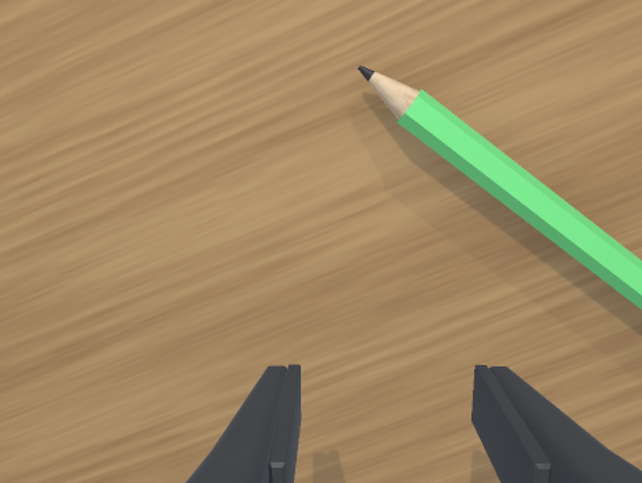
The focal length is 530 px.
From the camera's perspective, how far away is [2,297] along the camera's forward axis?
126 millimetres

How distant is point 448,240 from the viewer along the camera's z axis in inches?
4.71

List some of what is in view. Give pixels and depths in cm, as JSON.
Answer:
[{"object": "pencil", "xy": [574, 233], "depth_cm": 11.1}]

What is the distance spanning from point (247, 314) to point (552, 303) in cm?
7.2

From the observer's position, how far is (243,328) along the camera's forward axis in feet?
0.411

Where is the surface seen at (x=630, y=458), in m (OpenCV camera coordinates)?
(0.077, 0.054, 0.128)

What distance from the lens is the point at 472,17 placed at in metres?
0.111

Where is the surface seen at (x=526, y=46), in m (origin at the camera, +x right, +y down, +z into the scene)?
(0.043, -0.041, 0.111)

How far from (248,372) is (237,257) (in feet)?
0.094

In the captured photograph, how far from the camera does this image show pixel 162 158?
4.67 inches

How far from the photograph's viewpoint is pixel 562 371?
12.5 centimetres

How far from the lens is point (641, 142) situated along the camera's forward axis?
11.4 cm

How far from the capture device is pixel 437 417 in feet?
0.420
